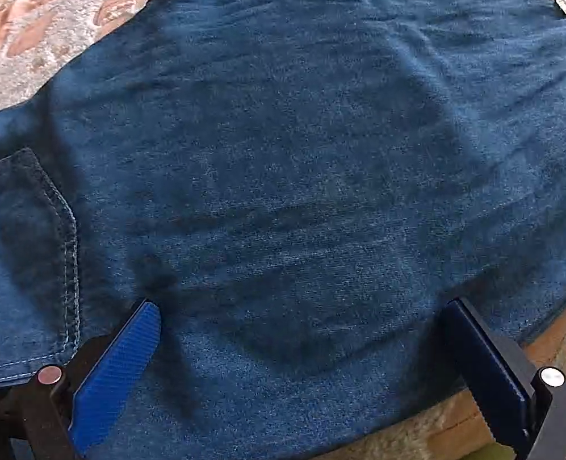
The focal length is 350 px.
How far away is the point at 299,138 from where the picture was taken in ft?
0.40

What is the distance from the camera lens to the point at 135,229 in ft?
0.39

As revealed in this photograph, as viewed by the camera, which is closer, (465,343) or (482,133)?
(465,343)

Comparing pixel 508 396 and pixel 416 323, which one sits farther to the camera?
pixel 416 323

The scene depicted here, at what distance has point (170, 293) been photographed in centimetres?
11.1

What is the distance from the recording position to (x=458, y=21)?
0.452ft

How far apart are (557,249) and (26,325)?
0.20 meters

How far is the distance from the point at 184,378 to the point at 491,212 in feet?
0.39

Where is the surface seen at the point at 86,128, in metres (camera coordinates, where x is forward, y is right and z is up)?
(0.129, -0.085, 0.042)

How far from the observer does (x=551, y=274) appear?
0.10 m

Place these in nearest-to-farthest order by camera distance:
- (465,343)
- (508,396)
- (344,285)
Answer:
(508,396) → (465,343) → (344,285)

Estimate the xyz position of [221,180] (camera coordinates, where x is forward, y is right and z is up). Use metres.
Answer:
(0.121, -0.022, 0.017)

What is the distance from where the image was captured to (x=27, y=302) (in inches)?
4.18

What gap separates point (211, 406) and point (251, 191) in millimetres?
73

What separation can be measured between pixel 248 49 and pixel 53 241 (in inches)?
4.45

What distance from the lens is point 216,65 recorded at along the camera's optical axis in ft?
0.44

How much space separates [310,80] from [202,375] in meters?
0.12

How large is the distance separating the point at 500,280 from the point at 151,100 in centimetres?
15.2

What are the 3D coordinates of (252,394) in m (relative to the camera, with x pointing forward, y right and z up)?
(0.101, -0.010, -0.051)

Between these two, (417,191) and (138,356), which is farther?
(417,191)

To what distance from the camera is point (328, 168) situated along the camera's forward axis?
119mm

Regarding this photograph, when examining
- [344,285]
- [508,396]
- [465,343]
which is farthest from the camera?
[344,285]

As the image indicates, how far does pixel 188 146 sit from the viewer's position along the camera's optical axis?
12.5cm
